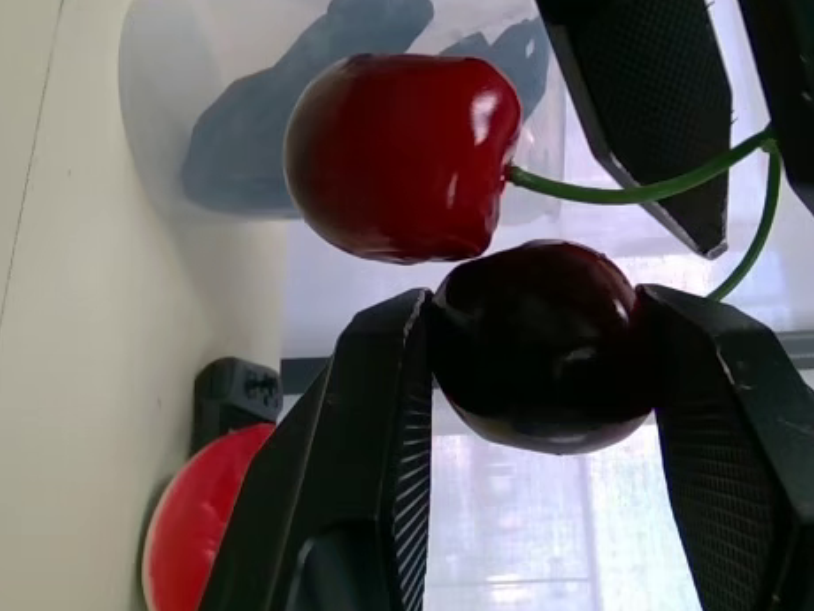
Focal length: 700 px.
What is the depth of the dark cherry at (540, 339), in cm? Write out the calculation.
Actual span: about 2.9 cm
Edge pixels: (525, 244), (560, 454)
Span in the image = sqrt((560 - 525)^2 + (454 - 244)^2) = 213 px
Distance from the camera = focal length * actual span / span in the image = 700 * 2.9 / 213 = 9.5 cm
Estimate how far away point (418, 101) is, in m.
0.091
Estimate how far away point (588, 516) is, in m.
0.718
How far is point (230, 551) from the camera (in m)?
0.058
